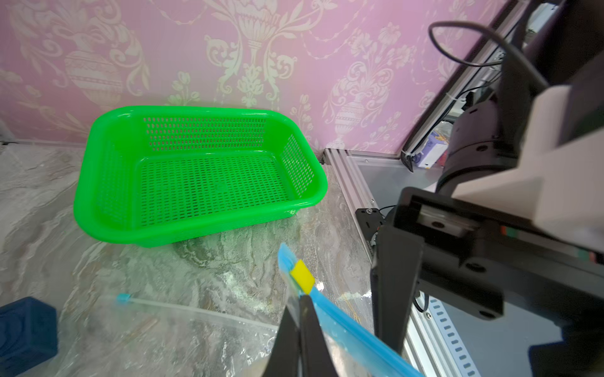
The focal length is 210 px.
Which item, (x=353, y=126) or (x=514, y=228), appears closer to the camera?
(x=514, y=228)

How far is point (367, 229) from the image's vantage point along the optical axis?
1.622 feet

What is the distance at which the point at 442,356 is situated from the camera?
0.370 m

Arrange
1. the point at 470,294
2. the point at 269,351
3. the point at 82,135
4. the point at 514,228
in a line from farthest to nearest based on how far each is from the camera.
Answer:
the point at 82,135 > the point at 269,351 > the point at 470,294 > the point at 514,228

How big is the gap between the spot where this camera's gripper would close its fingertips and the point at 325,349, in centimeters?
3.1

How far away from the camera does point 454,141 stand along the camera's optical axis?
0.560 feet

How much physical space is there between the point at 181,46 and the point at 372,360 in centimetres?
50.1

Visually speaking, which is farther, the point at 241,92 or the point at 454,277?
the point at 241,92

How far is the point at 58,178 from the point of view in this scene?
372 millimetres

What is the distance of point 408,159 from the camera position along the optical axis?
727 mm

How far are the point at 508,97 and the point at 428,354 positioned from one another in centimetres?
41.7

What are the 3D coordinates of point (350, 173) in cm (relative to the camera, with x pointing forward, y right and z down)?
(61.8, 14.8, -3.2)

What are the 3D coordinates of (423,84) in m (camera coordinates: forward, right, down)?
(0.567, 0.332, -0.254)

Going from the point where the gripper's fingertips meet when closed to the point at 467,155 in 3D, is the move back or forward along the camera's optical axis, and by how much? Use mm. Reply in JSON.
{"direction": "forward", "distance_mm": 48}

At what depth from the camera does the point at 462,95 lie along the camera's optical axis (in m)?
0.584

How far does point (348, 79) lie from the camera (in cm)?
51.2

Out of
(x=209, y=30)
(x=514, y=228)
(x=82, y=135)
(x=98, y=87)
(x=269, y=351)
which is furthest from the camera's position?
(x=82, y=135)

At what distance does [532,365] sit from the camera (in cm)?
11.5

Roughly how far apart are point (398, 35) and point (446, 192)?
464mm

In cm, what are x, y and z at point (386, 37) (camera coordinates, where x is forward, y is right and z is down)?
(46.1, 18.9, -30.2)

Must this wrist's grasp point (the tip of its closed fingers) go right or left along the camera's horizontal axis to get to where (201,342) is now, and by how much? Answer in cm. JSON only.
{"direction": "left", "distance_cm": 13.6}

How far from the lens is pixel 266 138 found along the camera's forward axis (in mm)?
542

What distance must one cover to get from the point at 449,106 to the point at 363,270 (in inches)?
19.81

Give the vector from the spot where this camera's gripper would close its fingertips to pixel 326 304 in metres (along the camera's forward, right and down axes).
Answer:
(0.006, 0.013, 0.003)

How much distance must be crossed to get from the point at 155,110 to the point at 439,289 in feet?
1.628

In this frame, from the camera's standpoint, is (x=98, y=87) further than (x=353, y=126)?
No

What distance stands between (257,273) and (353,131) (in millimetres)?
460
